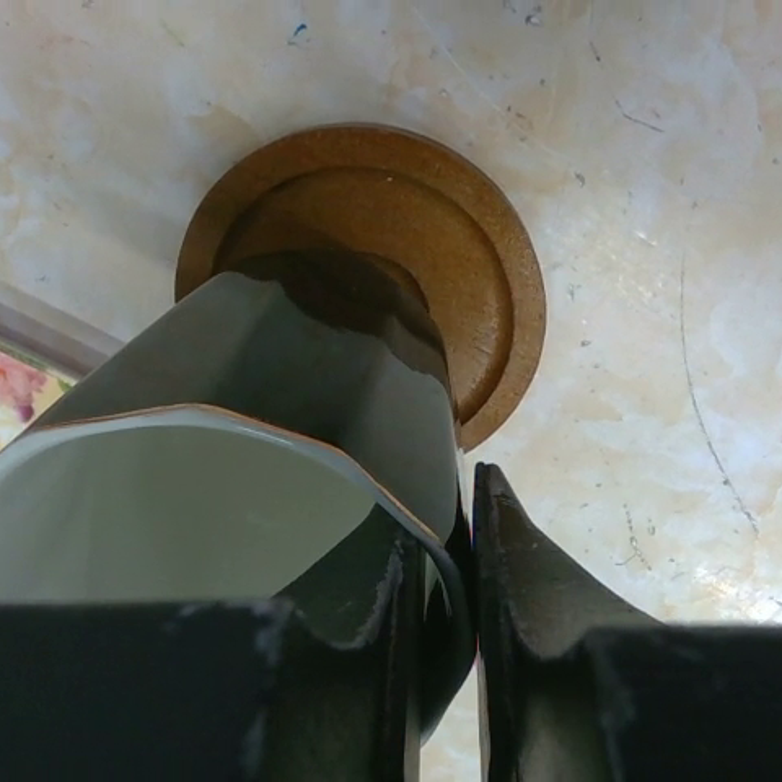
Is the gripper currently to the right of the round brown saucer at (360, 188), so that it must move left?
Yep.
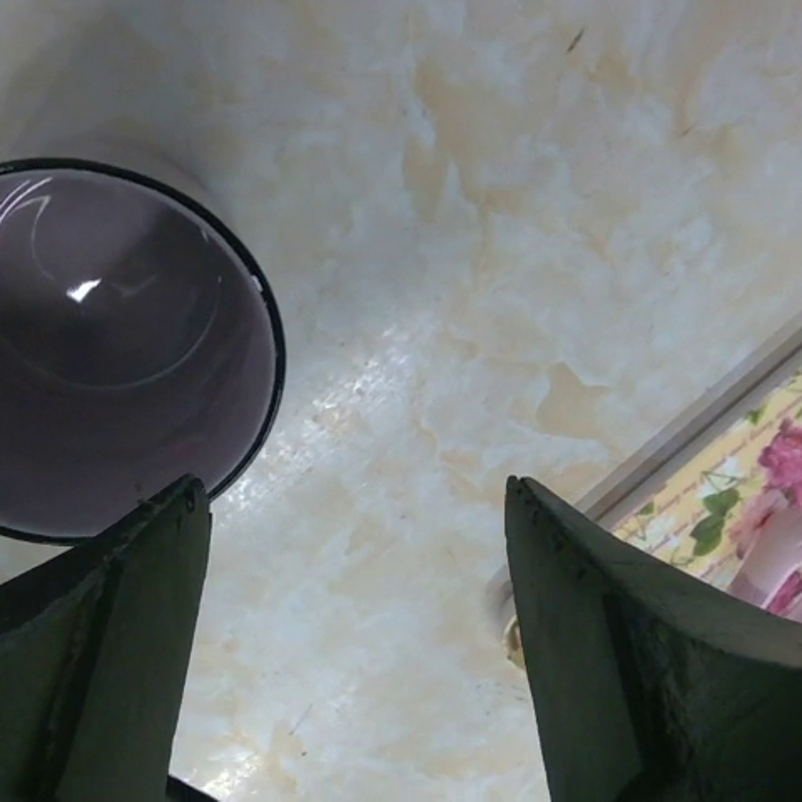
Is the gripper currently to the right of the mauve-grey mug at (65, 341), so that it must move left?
Yep.
